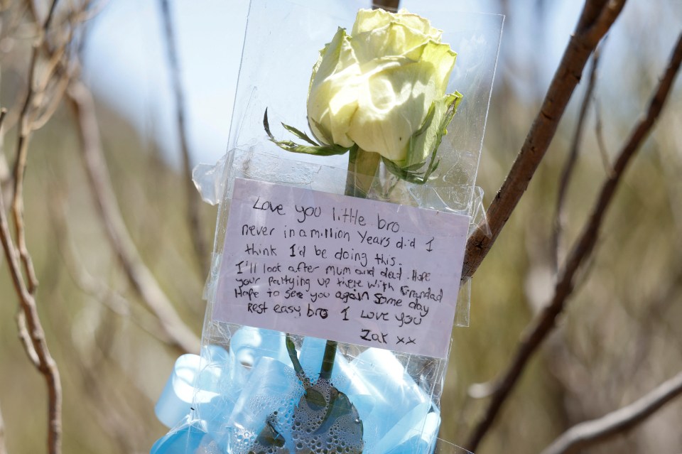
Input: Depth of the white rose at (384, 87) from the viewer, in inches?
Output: about 14 in
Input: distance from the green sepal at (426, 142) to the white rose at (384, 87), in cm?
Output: about 3 cm
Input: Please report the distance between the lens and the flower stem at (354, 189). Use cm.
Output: about 36 cm
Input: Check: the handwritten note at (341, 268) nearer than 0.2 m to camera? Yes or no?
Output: no
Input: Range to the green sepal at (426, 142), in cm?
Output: about 35 cm
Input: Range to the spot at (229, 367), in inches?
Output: about 15 in
